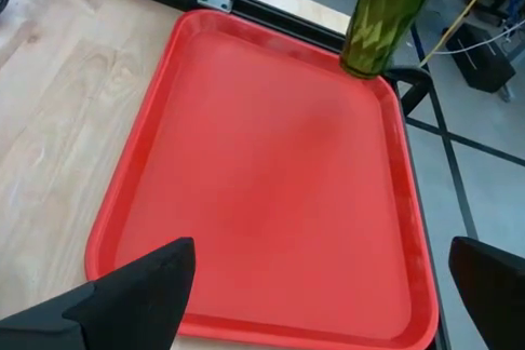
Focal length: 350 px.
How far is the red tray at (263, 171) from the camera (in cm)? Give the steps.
Physical span ≈ 34.6 cm
Opposite edges: (127, 143), (428, 261)
Span in the image = √((428 - 127)² + (261 - 143)²) = 323 px
Distance = focal length × physical span / span in the image = 350 × 34.6 / 323 = 37.5 cm
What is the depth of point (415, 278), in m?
0.392
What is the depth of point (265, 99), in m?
0.474
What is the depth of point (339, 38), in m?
0.591
